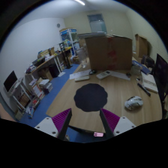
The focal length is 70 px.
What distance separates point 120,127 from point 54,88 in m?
1.83

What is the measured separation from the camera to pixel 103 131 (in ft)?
0.70

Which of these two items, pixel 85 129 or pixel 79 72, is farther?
pixel 79 72

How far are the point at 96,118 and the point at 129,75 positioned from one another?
434 mm

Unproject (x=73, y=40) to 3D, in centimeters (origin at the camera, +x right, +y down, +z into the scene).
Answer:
(-55.5, -237.3, 295.5)

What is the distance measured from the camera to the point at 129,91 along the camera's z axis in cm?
34.5

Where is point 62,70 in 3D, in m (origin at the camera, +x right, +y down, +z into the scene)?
(-0.861, -0.521, 2.504)

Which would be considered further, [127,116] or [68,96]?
[68,96]

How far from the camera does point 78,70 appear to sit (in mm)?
689

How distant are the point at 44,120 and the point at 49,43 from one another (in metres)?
3.19

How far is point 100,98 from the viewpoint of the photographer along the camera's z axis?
35.9cm

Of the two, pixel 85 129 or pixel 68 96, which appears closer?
pixel 85 129

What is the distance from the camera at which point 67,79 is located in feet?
6.38

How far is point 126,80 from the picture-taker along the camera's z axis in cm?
42.3

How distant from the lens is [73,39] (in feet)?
9.67

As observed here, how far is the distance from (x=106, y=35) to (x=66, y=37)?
10.788 ft

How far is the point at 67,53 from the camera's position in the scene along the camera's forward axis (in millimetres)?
2752
